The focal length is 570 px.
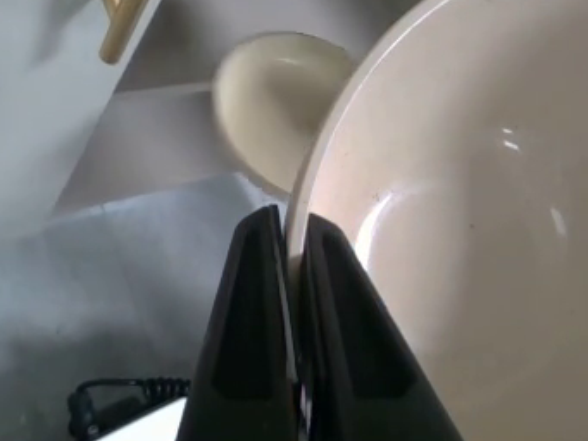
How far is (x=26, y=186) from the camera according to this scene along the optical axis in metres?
0.511

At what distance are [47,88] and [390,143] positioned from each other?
0.267m

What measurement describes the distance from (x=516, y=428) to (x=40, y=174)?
0.454 metres

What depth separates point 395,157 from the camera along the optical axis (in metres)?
0.162

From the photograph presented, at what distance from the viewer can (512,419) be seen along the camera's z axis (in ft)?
0.546

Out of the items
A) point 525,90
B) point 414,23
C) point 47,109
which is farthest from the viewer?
point 47,109

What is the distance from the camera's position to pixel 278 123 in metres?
0.428

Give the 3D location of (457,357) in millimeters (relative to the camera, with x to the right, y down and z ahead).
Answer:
(49, 41, 171)

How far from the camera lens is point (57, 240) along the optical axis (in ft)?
2.540

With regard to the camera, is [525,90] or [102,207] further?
[102,207]

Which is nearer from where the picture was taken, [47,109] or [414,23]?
[414,23]

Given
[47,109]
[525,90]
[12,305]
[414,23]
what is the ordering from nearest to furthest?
[414,23] → [525,90] → [47,109] → [12,305]

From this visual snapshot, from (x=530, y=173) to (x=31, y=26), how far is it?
0.240 metres

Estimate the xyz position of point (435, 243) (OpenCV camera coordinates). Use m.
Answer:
(0.042, 0.007, 0.172)

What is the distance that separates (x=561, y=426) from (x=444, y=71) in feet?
0.347

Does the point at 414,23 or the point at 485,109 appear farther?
the point at 485,109

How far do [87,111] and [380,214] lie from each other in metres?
0.304

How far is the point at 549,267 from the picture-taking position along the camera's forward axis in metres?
0.177

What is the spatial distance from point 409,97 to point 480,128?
3.2 centimetres

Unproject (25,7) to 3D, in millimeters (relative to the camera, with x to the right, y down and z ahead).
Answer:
(-126, -100, 259)

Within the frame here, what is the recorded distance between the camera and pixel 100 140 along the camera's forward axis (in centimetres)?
72.3

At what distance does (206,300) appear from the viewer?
2.883 ft

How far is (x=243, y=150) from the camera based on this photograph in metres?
0.410
